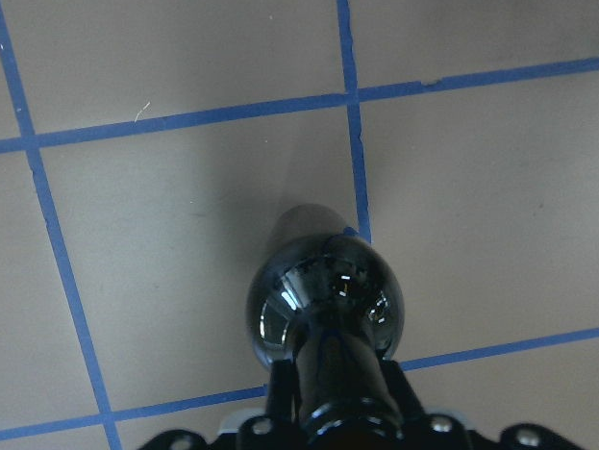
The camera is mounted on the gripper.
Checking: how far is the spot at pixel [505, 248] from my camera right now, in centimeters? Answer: 37.8 cm.
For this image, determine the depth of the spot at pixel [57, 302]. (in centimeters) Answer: 35.8 cm.
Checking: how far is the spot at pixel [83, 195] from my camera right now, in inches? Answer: 13.3 in.
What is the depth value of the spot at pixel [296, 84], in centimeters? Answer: 33.2 cm.
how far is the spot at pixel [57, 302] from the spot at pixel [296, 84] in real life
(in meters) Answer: 0.256 m.
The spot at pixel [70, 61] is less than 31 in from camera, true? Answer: Yes.
